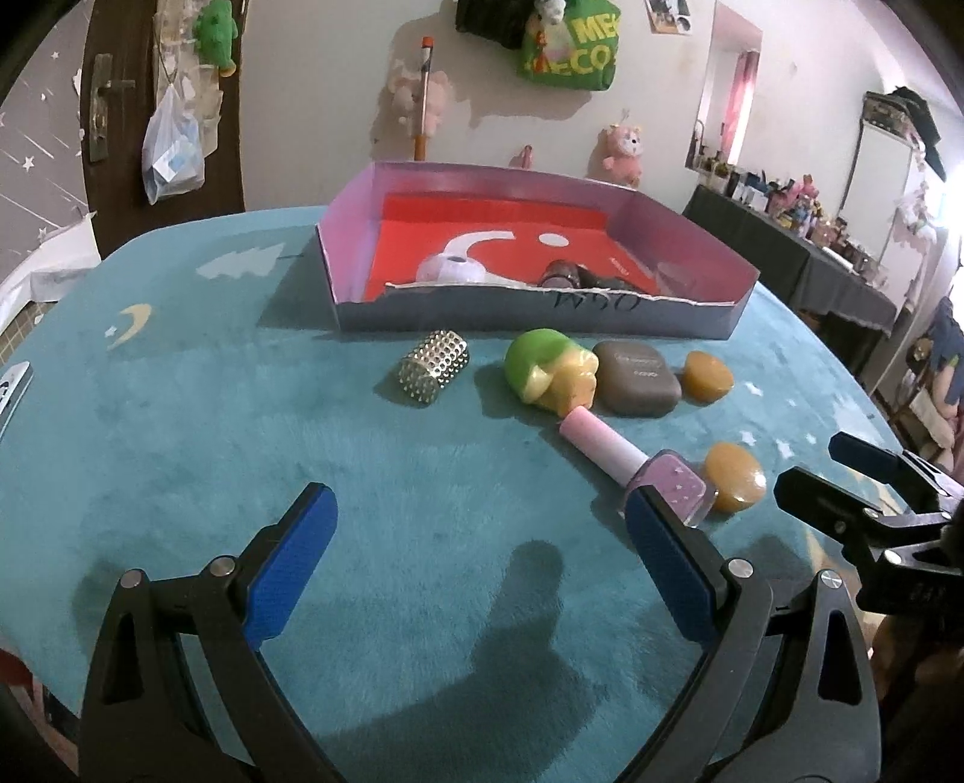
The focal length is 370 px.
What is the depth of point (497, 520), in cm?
13.7
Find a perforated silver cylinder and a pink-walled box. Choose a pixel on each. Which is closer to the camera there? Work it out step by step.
Perforated silver cylinder: pixel (440, 357), depth ≈ 17.2 cm
Pink-walled box: pixel (704, 283), depth ≈ 29.2 cm
Depths: 17.2 < 29.2
Closer: perforated silver cylinder
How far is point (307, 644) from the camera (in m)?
0.09
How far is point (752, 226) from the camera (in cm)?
96.4
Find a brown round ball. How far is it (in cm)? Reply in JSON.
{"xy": [731, 466], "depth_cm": 14.5}
